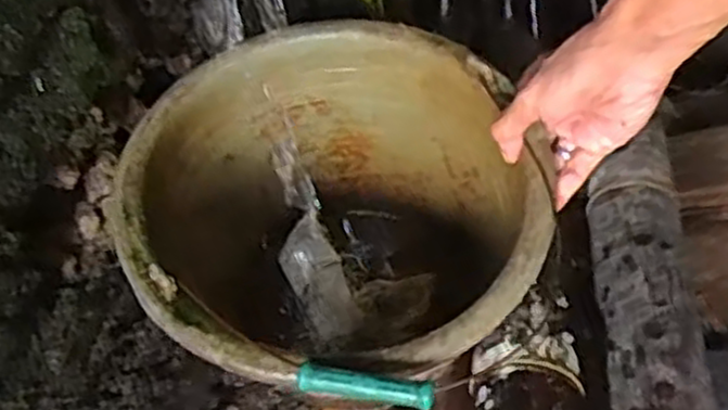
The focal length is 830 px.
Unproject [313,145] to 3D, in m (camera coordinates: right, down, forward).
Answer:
(-0.042, -0.049, 0.697)

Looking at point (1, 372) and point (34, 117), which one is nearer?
point (34, 117)

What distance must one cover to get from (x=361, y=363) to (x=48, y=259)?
302 mm

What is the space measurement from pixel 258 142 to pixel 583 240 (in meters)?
0.292

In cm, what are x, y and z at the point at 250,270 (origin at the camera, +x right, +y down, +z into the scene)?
(-10.0, 5.8, 73.8)

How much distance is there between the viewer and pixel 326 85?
0.660 meters

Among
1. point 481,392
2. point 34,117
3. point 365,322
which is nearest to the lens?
point 34,117

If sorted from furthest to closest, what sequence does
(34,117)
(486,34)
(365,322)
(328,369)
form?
1. (486,34)
2. (365,322)
3. (34,117)
4. (328,369)

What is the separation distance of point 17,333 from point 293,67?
0.921 ft

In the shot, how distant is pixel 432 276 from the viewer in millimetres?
693

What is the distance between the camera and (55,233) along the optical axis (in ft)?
2.103

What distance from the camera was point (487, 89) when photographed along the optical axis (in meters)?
0.584

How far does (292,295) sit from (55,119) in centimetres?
24.3

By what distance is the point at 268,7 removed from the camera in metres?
0.707

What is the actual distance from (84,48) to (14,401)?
28.1 centimetres

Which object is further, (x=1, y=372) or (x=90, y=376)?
(x=90, y=376)

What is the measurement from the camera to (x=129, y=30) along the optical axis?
22.89 inches

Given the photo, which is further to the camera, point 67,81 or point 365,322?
point 365,322

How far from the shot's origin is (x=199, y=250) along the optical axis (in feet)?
2.259

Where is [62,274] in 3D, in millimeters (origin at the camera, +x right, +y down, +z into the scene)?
(-233, 55, 659)

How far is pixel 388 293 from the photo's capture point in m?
0.698

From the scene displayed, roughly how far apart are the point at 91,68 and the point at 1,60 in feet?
0.236

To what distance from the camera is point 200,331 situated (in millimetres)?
492
